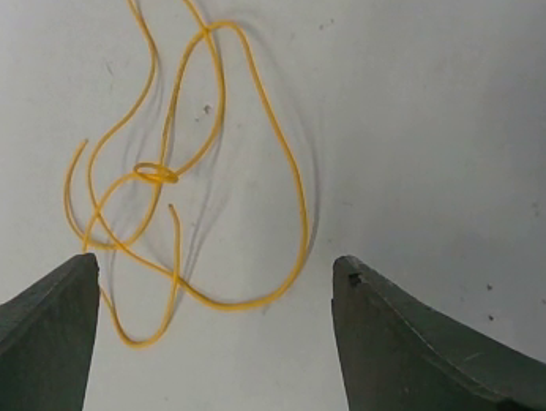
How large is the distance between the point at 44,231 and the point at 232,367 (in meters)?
0.14

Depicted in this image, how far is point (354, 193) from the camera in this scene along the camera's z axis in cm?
20.6

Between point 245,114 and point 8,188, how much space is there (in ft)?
0.58

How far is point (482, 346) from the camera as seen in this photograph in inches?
3.65

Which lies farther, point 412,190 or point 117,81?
point 117,81

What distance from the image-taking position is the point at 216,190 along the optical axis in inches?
9.60

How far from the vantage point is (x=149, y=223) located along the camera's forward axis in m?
0.27

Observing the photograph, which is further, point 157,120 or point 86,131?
point 86,131

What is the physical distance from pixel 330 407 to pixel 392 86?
107mm

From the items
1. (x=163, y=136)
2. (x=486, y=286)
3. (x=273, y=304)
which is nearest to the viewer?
(x=486, y=286)

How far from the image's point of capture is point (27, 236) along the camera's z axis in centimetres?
32.8

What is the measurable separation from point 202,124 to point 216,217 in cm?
3.9

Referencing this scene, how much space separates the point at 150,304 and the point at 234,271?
5.0 cm

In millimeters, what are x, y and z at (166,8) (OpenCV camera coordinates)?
(-47, -87, 268)

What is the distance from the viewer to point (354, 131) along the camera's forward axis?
208 mm

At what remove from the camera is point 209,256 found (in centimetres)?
24.5

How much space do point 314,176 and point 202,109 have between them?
6.2cm

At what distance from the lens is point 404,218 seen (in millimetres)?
195

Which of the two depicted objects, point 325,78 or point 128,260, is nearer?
point 325,78

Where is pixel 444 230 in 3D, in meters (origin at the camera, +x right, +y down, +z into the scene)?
(0.050, 0.007, 0.187)

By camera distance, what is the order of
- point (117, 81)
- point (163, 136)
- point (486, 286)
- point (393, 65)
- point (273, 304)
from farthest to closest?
point (117, 81) > point (163, 136) > point (273, 304) > point (393, 65) > point (486, 286)

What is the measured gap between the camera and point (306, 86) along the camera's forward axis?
220 millimetres

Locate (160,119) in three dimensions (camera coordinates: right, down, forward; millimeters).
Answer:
(-50, -38, 266)
